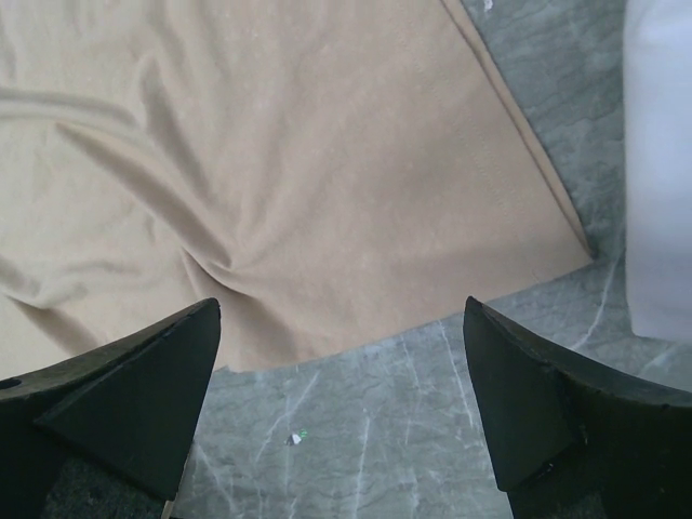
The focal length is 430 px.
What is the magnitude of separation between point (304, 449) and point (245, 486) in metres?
0.07

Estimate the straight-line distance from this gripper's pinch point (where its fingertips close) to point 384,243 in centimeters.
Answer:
8.0

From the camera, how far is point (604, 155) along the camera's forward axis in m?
0.18

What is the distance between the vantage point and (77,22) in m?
0.26

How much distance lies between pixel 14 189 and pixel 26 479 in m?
0.34

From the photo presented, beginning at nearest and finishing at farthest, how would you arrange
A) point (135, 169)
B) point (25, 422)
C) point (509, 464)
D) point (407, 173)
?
point (25, 422) → point (509, 464) → point (407, 173) → point (135, 169)

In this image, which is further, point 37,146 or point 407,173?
point 37,146

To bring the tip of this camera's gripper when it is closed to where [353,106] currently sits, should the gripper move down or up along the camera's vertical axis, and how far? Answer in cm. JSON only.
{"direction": "up", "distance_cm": 9.3}

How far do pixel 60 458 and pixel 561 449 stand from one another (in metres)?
0.09

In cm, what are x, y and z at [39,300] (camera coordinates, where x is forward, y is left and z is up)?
(34.1, 25.5, -3.4)

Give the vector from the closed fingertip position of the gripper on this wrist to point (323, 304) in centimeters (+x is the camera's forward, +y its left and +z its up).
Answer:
(9.5, 1.2, -0.8)

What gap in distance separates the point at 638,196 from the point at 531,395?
99 mm

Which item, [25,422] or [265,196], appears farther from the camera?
[265,196]

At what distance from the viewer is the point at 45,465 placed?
6.7 centimetres

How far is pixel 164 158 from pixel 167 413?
19.6cm

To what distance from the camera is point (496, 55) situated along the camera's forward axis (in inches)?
7.21

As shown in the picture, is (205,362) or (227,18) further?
(227,18)

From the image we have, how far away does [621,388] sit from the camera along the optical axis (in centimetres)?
7.3

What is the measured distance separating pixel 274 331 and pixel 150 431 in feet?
0.53

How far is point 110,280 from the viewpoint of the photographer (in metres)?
0.30

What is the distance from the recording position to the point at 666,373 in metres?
0.19

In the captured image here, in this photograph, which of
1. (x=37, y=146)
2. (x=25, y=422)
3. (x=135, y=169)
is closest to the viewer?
(x=25, y=422)

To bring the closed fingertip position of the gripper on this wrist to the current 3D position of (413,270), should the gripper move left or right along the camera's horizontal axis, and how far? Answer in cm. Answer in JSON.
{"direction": "right", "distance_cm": 3.6}

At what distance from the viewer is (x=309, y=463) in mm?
276

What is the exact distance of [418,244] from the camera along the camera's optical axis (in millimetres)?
215

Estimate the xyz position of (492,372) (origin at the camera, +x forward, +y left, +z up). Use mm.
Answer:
(117, -38, -32)

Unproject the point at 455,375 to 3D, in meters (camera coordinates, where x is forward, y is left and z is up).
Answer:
(0.225, -0.053, -0.062)
